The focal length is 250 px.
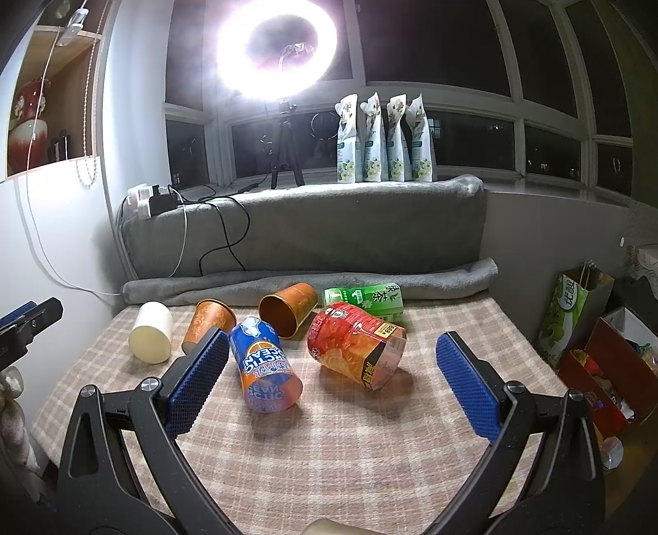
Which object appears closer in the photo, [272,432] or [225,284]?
[272,432]

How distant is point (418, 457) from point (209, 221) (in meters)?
0.51

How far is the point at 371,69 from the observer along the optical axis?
37.28 inches

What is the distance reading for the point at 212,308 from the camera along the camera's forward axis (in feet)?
1.14

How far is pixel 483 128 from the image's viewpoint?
102.3 centimetres

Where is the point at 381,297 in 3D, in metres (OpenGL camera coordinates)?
(0.074, -0.055, -0.364)

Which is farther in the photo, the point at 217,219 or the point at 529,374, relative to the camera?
the point at 217,219

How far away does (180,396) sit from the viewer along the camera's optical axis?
65 millimetres

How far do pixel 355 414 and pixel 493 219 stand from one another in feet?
1.41

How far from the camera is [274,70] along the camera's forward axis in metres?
0.44

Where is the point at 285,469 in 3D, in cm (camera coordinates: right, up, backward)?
(-4.3, -19.8, -17.6)

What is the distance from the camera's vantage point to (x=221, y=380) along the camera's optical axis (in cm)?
29.3

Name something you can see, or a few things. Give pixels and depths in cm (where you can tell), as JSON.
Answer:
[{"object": "orange paper cup", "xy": [207, 323]}, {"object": "cream cup", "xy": [151, 337], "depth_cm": 29.8}, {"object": "brown cup", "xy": [288, 308]}, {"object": "blue-orange cup", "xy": [263, 366], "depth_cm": 23.7}, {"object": "red noodle cup", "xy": [355, 343], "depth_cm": 25.3}, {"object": "ring light", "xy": [277, 45]}]

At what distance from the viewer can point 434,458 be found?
0.555 ft

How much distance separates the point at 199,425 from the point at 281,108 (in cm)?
59.1

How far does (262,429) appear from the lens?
22.2 centimetres

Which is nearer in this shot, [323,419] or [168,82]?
[323,419]

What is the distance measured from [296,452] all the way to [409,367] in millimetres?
175
